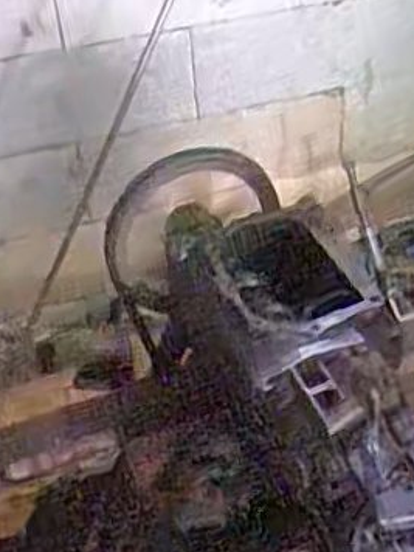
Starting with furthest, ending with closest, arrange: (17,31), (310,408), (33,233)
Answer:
(33,233), (17,31), (310,408)

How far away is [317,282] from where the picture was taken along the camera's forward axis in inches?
36.46

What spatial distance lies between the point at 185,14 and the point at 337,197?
24.20 inches

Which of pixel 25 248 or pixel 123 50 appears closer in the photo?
pixel 123 50

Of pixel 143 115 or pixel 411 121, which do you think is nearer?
pixel 143 115

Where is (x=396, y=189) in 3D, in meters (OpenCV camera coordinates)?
(0.448, -0.204, 2.020)

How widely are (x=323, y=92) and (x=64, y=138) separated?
533 millimetres

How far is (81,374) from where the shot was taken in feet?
5.999

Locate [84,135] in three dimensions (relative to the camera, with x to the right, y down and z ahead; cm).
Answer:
(-23.5, -27.2, 170.7)

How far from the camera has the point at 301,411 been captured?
0.821 metres

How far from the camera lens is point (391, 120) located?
1.874 meters

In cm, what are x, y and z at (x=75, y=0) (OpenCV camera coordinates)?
(-22.7, -47.9, 154.1)

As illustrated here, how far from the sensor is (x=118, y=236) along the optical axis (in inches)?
40.97

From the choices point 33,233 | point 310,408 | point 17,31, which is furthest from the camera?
point 33,233

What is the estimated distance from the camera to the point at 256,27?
65.84 inches

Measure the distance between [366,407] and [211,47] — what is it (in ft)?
3.451

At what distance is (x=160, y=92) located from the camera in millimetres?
1679

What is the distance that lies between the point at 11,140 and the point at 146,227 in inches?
29.20

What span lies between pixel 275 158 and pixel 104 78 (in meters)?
0.432

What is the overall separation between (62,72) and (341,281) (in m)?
0.905

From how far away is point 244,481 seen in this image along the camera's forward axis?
2.871 feet

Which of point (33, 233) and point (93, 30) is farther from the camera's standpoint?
point (33, 233)

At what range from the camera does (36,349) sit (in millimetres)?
1920
